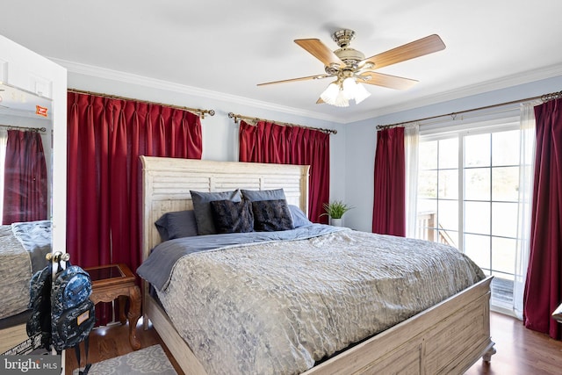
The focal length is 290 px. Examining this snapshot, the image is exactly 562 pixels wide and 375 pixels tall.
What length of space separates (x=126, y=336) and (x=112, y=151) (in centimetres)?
169

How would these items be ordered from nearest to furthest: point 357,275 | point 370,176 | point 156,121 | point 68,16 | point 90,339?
point 357,275 → point 68,16 → point 90,339 → point 156,121 → point 370,176

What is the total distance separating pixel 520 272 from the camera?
289 cm

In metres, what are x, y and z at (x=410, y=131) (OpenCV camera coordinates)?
(1.69, -0.73, 3.80)

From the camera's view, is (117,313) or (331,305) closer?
(331,305)

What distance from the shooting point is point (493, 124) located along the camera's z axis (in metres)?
3.15

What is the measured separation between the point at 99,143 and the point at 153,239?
104 centimetres

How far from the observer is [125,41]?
2.23 meters

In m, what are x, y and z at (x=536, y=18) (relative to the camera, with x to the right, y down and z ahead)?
(1.67, -1.11, 1.91)

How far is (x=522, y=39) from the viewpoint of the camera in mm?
2178

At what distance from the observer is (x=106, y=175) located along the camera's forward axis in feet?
9.05

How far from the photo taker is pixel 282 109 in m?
4.04

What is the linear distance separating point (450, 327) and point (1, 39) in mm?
2773

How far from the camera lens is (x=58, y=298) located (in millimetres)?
1507

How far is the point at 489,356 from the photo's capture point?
2.20 metres

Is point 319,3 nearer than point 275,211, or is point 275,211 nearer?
point 319,3

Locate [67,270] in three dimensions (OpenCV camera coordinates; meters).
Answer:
(-1.15, 0.44, 1.57)

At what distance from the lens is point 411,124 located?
150 inches

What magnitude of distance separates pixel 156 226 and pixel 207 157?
3.30 ft

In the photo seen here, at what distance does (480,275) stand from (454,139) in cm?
189

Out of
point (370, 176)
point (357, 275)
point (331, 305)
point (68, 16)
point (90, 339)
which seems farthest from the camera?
point (370, 176)

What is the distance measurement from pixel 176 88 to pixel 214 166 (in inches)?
36.9

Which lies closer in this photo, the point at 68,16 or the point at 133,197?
the point at 68,16
